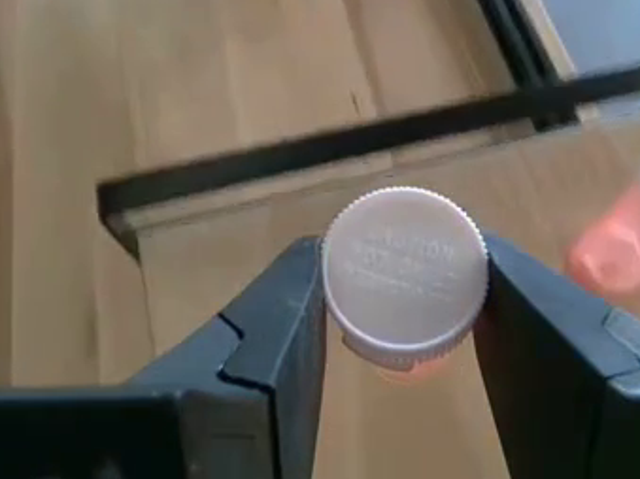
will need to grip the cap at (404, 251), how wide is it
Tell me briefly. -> The cap at (404, 251): about 2.6cm.
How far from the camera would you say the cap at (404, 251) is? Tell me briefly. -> Around 9.5cm.
